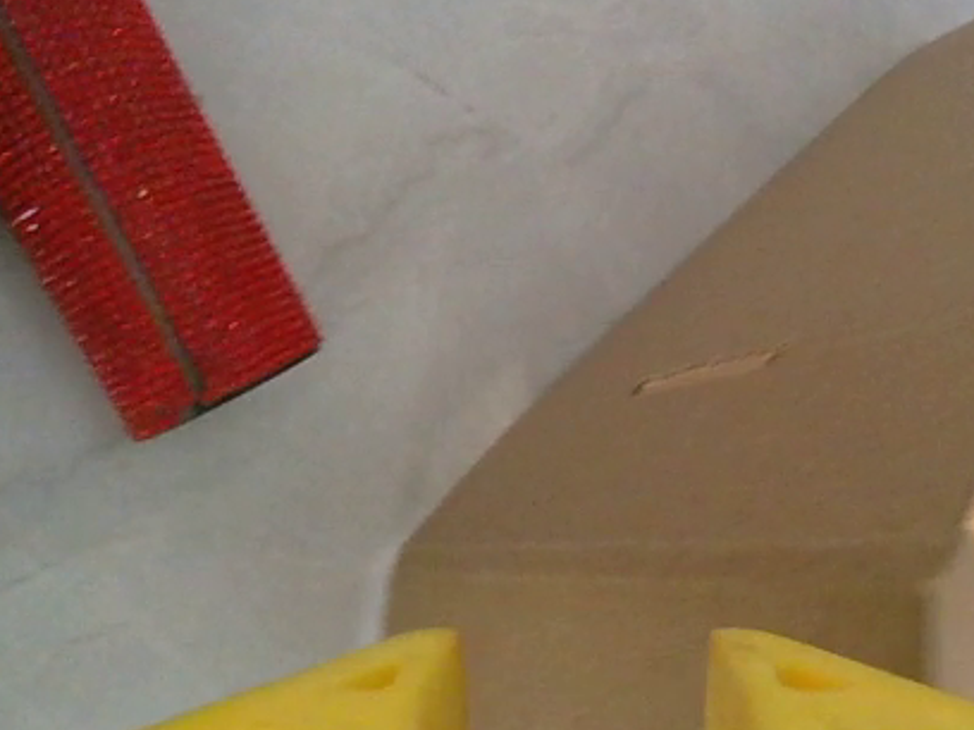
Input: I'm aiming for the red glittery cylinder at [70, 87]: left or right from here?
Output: Left.
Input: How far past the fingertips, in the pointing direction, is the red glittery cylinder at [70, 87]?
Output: About 86 millimeters.
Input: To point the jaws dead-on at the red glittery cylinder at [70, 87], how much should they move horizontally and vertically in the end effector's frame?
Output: 84 millimeters to the left, 41 millimeters up.
